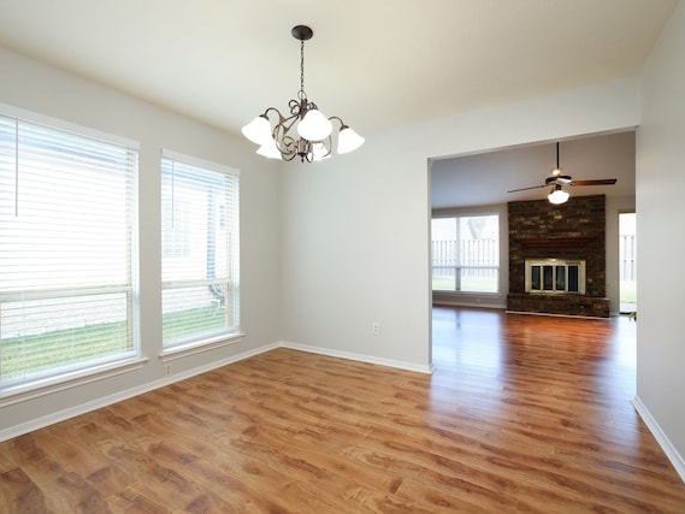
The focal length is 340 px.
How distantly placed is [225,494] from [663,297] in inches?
113

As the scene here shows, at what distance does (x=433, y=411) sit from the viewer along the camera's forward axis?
2691mm

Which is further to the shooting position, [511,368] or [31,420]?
[511,368]

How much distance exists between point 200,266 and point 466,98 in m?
3.13

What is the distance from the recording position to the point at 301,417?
2.59m

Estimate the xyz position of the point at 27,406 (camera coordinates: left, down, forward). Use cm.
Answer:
(224, 106, 234)

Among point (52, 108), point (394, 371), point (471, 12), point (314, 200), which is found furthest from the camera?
point (314, 200)

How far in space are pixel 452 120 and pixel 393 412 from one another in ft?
9.33

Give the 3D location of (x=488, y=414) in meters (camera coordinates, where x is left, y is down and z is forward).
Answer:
(-1.12, 1.22, 2.63)

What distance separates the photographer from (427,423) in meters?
2.50

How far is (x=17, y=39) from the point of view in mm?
2173

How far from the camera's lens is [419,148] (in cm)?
364

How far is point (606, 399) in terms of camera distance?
2910 mm

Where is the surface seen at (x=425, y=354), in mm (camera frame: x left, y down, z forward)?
(-880, 1040, 3607)

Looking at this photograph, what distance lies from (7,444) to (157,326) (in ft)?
4.03

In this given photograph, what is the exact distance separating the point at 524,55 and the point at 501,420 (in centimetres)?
266

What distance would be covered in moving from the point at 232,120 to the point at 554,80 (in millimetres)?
2983

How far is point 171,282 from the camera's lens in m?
3.32

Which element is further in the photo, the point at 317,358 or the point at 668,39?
the point at 317,358

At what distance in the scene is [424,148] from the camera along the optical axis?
142 inches

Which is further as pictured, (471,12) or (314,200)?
(314,200)

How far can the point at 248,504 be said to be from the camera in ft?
5.46

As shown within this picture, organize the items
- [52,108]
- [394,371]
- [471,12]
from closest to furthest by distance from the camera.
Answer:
1. [471,12]
2. [52,108]
3. [394,371]
